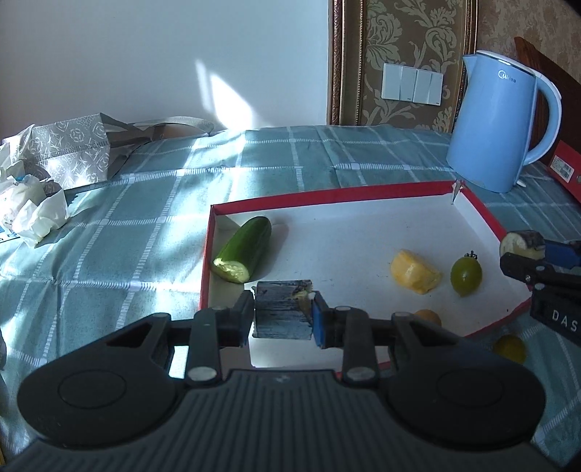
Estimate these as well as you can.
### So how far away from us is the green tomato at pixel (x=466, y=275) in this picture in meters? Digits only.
0.201

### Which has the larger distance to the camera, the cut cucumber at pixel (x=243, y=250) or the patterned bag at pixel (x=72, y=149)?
patterned bag

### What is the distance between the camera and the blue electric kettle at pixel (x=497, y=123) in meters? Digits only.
0.308

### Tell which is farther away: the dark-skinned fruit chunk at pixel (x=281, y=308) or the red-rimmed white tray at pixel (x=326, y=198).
red-rimmed white tray

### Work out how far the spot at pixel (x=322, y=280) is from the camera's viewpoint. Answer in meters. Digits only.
0.239

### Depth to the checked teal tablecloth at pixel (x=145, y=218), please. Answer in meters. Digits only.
0.320

